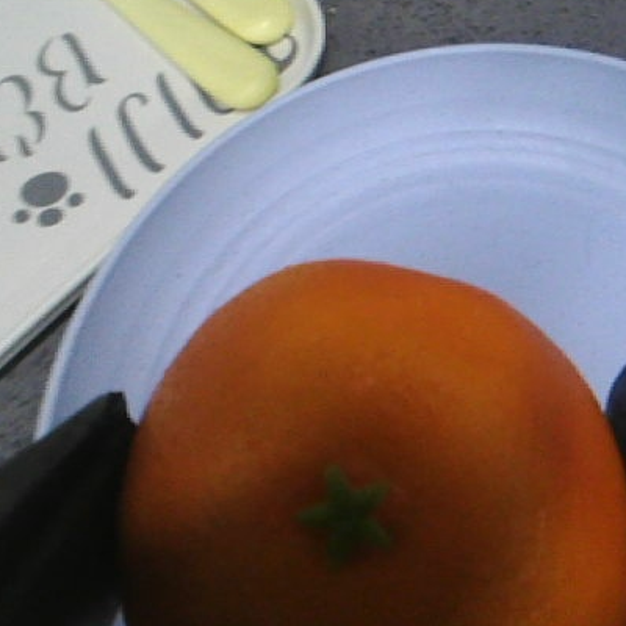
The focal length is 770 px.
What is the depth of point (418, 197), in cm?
23.3
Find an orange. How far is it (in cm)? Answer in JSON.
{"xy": [377, 506], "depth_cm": 8.2}
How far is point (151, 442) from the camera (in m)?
0.095
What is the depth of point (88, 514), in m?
0.091
